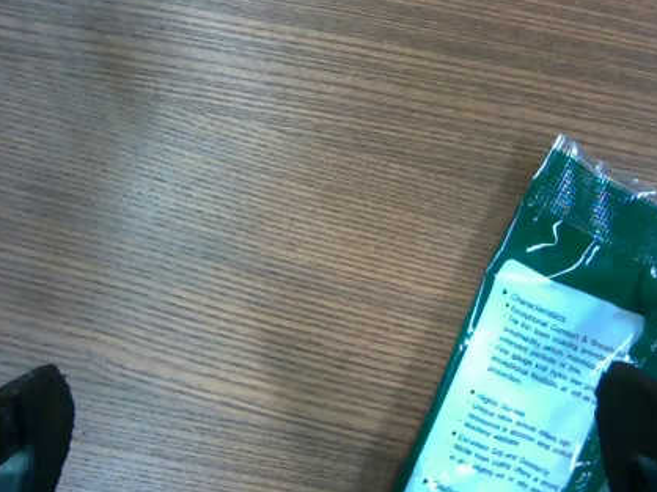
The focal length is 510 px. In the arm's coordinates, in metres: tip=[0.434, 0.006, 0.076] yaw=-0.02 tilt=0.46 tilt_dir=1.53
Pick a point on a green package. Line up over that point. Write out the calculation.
Green package: at (624, 282)
Where the gripper would land: (332, 309)
Gap right in the picture ≈ 0.101 m
Gap up in the picture ≈ 0.012 m
Picture right, in the arm's axes = (cos(yaw), sin(yaw)) = (cos(-0.02), sin(-0.02)) = (1.000, -0.020)
Picture up, in the arm's axes = (-sin(yaw), cos(yaw)) = (0.020, 1.000)
Move = gap right × picture right + gap up × picture up = 0.101 × (1.000, -0.020) + 0.012 × (0.020, 1.000) = (0.101, 0.010) m
Goal = tip + move = (0.434, 0.006) + (0.101, 0.010) = (0.535, 0.016) m
Distance to move = √(0.101² + 0.010²) = 0.101 m
Lined up already (within 0.02 m)? 0.101 ≥ 0.02, so no
